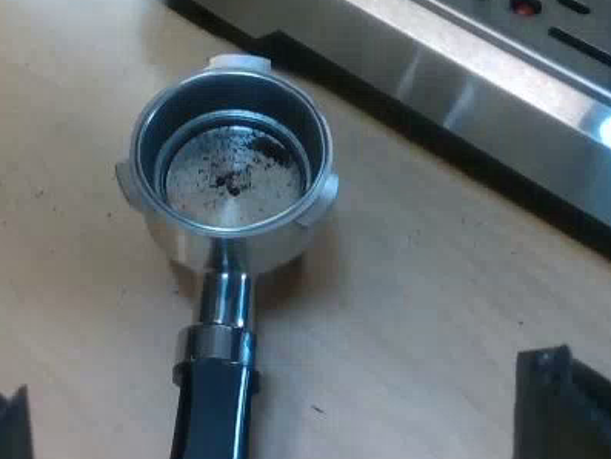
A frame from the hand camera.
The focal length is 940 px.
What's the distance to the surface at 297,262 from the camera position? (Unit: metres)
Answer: Looking through the camera, the surface at 297,262 is about 0.330 metres away.
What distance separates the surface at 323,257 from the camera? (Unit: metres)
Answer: The distance between the lens and the surface at 323,257 is 0.332 metres.
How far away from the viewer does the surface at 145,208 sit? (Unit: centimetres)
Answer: Measured from the camera, the surface at 145,208 is 26.9 centimetres away.
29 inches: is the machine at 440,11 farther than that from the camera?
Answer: Nope
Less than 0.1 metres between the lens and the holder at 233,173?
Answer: Nope
